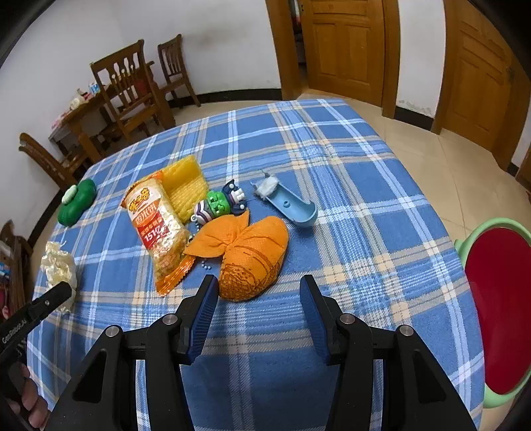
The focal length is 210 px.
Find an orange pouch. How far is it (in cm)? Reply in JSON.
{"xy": [252, 259], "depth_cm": 11.7}
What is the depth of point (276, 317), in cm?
11.7
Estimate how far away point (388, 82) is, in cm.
103.5
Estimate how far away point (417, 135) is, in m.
1.074
